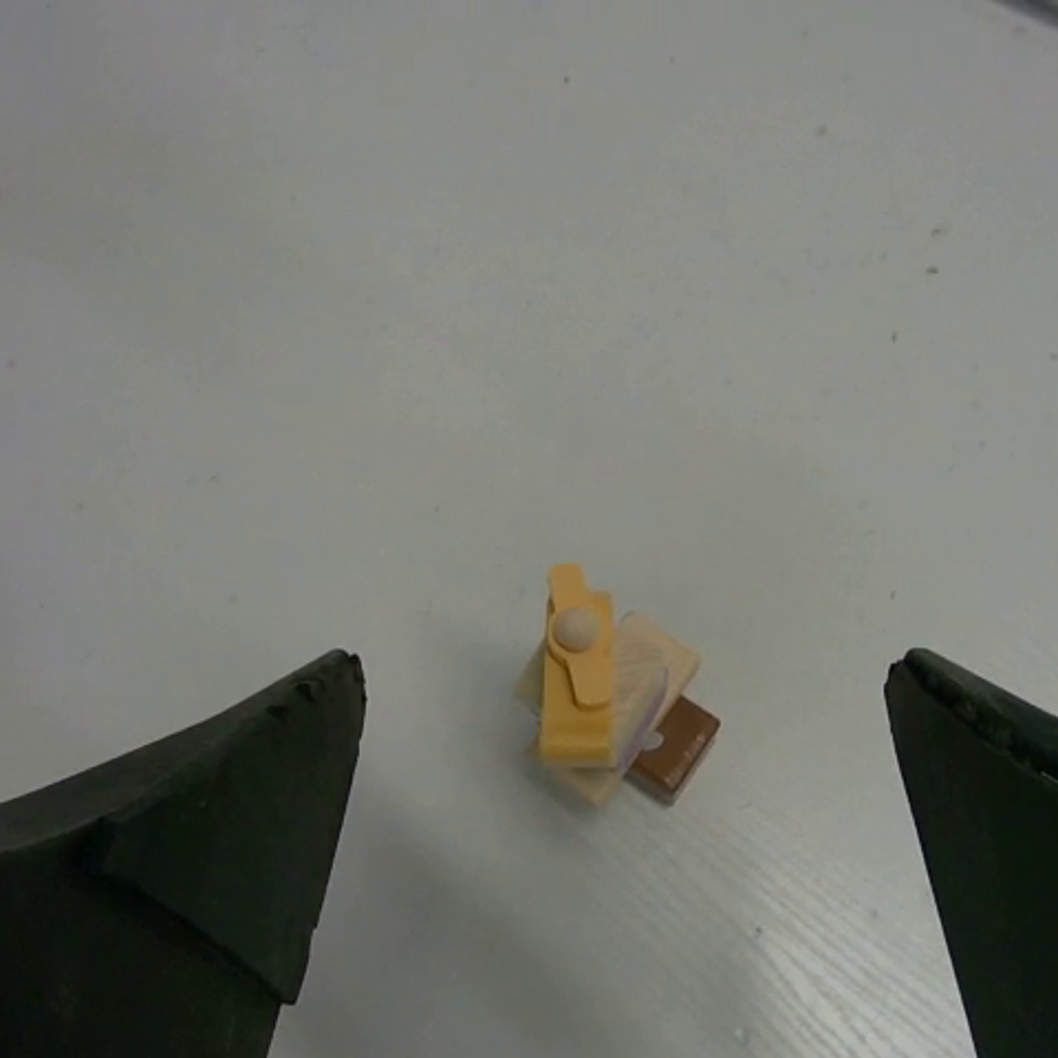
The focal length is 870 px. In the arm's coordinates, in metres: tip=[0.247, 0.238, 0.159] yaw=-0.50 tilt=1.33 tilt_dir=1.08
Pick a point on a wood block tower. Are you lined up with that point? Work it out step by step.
Wood block tower: pixel (600, 702)
Spot straight below the gripper: (642, 833)
Gap right in the picture ~ -0.006 m
Gap up in the picture ~ 0.006 m
Picture right, in the arm's axes = (cos(yaw), sin(yaw)) = (cos(-0.50), sin(-0.50)) = (0.878, -0.479)
Picture up, in the arm's axes = (-sin(yaw), cos(yaw)) = (0.479, 0.878)
Move = gap right * picture right + gap up * picture up = -0.006 * (0.878, -0.479) + 0.006 * (0.479, 0.878) = (-0.002, 0.008) m
Goal = tip + move = (0.247, 0.238) + (-0.002, 0.008) = (0.245, 0.246) m
Length of the move = sqrt((-0.002)**2 + 0.008**2) = 0.008 m
Lined up (within 0.02 m)? 0.008 < 0.02, so yes
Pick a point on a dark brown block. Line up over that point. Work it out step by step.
Dark brown block: pixel (677, 746)
Spot straight below the gripper: (642, 833)
Gap right in the picture ~ 0.013 m
Gap up in the picture ~ 0.023 m
Picture right, in the arm's axes = (cos(yaw), sin(yaw)) = (cos(-0.50), sin(-0.50)) = (0.878, -0.479)
Picture up, in the arm's axes = (-sin(yaw), cos(yaw)) = (0.479, 0.878)
Move = gap right * picture right + gap up * picture up = 0.013 * (0.878, -0.479) + 0.023 * (0.479, 0.878) = (0.022, 0.014) m
Goal = tip + move = (0.247, 0.238) + (0.022, 0.014) = (0.269, 0.252) m
Length of the move = sqrt(0.022**2 + 0.014**2) = 0.026 m
Lined up to begin with (within 0.02 m)? 0.026 >= 0.02, so no
